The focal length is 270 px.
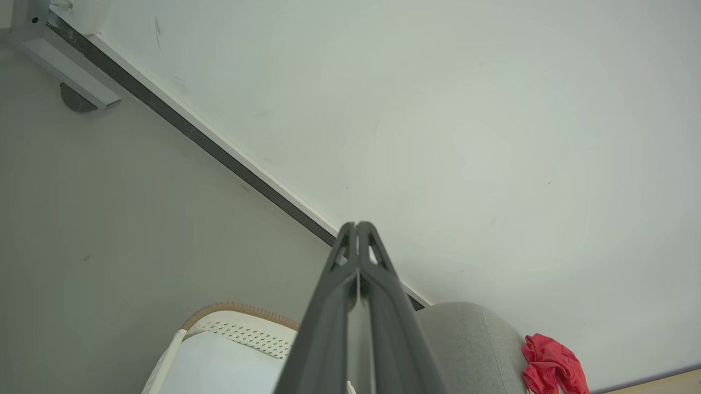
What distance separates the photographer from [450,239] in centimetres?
79.8

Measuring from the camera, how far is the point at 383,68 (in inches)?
21.47

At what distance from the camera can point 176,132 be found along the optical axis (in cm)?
66.0

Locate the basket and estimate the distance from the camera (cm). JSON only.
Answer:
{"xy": [235, 329], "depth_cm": 42.2}

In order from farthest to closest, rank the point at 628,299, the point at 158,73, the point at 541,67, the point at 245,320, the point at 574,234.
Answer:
the point at 628,299
the point at 574,234
the point at 158,73
the point at 541,67
the point at 245,320

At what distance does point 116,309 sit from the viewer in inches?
15.55

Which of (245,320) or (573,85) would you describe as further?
(573,85)

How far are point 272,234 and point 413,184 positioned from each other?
398mm

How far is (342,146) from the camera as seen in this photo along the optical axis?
658 millimetres

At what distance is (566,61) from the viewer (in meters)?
0.50

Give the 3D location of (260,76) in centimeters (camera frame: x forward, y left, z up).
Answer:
(57.7, 19.8, 29.2)

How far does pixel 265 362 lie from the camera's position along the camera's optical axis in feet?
1.56

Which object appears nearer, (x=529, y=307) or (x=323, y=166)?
(x=323, y=166)

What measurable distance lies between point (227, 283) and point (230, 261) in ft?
0.17

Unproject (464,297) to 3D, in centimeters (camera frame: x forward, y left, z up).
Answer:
(95.3, -40.8, -32.1)

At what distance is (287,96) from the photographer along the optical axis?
59.7cm

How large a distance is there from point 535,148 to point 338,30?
0.51 m

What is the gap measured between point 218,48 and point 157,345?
1.886ft
